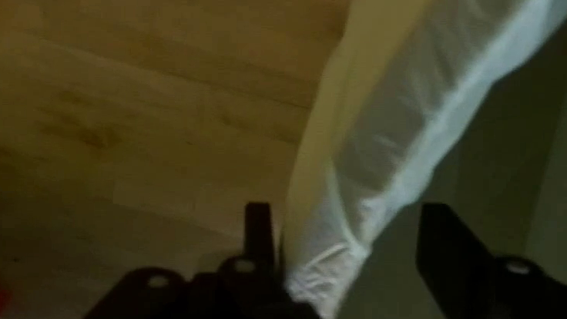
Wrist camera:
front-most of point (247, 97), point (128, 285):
Point (128, 285).
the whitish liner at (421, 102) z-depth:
107mm.
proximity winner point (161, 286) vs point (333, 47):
Point (161, 286).
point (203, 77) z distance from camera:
341mm.
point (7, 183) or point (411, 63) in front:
Point (411, 63).
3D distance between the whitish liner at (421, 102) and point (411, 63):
8mm.
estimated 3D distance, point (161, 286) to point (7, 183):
351mm.
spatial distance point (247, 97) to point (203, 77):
29mm.
